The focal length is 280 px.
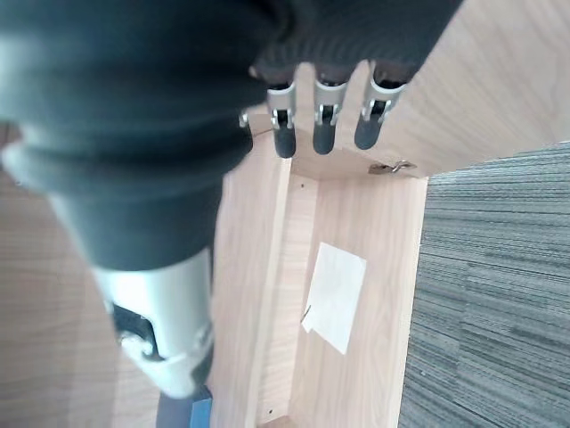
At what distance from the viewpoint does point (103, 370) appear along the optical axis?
0.532m

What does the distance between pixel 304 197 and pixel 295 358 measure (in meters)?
0.390

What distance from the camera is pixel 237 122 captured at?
70 mm

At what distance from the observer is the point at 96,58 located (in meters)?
0.046

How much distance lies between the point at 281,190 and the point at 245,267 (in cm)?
12.4

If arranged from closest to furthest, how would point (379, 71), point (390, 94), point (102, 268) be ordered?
1. point (102, 268)
2. point (379, 71)
3. point (390, 94)

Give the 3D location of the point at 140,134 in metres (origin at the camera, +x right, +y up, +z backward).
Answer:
(-0.026, 0.019, -0.056)

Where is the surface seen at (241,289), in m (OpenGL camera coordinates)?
(-0.043, -0.088, -0.404)

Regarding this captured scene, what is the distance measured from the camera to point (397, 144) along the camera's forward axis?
41.9 centimetres

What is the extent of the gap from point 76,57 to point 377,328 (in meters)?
0.594

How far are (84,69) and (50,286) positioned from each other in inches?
22.96

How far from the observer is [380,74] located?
116 millimetres

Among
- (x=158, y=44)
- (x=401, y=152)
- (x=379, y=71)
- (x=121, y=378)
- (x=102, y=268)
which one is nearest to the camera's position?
(x=158, y=44)

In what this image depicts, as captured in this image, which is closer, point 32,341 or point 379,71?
point 379,71

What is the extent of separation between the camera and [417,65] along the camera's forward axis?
0.095 meters

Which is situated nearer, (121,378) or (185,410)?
(185,410)

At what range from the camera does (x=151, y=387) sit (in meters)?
0.577

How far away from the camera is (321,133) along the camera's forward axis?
0.184 meters

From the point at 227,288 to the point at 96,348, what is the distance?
0.303 meters

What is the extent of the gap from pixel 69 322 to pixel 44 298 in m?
0.059

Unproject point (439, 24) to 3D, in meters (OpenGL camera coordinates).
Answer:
(0.046, 0.055, -0.076)

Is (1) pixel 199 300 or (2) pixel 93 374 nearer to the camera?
(1) pixel 199 300

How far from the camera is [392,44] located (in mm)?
80
